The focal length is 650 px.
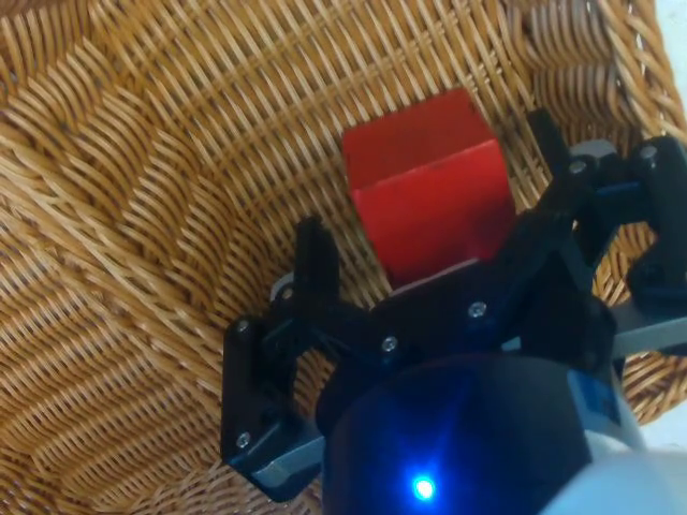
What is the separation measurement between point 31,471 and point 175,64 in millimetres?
270

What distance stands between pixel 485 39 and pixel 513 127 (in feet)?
0.126

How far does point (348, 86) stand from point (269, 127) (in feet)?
0.116

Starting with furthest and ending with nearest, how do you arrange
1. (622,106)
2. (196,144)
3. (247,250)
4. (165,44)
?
(247,250) → (196,144) → (165,44) → (622,106)

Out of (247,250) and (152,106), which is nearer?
(152,106)

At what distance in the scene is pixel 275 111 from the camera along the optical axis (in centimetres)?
25.7

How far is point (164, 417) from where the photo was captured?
1.193 feet

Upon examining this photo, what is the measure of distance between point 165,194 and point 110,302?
45 mm

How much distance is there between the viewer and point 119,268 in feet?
0.764

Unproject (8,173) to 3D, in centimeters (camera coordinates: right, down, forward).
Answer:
(-10.7, -3.0, 20.9)

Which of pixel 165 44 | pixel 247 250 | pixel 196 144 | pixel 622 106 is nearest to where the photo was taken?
pixel 622 106

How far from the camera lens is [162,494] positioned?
403 mm

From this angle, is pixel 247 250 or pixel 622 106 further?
pixel 247 250

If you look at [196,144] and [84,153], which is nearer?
[84,153]

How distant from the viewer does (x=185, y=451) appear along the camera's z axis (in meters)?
0.382

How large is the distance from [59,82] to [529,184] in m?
0.188

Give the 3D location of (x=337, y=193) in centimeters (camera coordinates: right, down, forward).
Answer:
(-0.3, -3.2, 28.0)

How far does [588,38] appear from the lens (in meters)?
0.214

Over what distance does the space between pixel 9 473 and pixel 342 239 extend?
24.3 centimetres

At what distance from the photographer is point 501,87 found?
0.254 metres

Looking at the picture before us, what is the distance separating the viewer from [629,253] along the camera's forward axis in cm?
29.4

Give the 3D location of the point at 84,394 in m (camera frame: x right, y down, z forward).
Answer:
(-0.139, 0.066, 0.349)

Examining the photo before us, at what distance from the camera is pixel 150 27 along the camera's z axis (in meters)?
0.236
